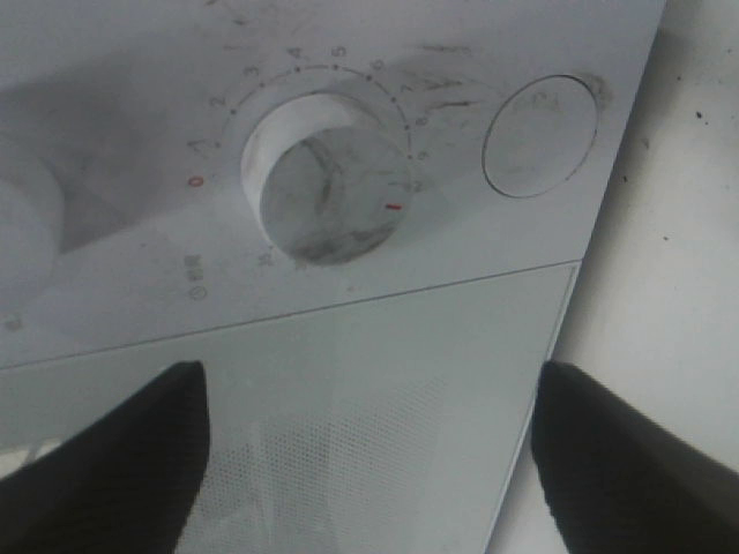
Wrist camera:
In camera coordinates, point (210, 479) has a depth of 7.7 in.
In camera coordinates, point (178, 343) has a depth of 6.2 in.
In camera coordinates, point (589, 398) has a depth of 3.9 in.
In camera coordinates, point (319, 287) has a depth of 6.4 in.
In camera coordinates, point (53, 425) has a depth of 6.3 in.
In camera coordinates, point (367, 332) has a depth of 7.1 in.
